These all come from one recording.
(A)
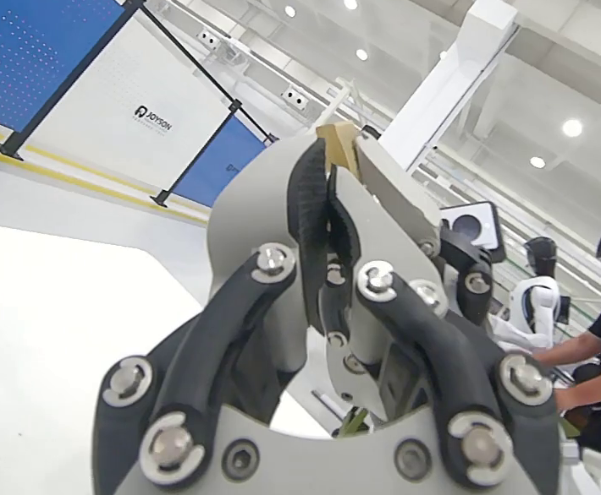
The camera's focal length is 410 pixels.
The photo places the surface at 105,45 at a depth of 2.236 m.
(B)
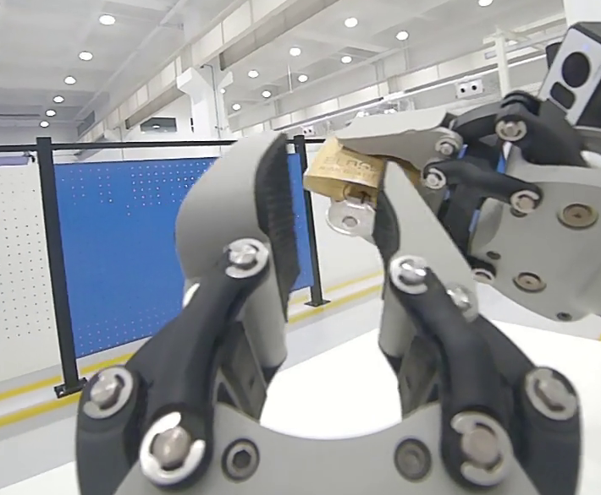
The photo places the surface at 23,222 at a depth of 1.837 m.
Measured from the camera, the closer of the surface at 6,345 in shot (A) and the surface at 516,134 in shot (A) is the surface at 6,345 in shot (A).
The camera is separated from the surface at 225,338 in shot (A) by 0.090 m.
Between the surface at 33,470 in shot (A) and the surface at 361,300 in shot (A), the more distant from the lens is the surface at 33,470 in shot (A).
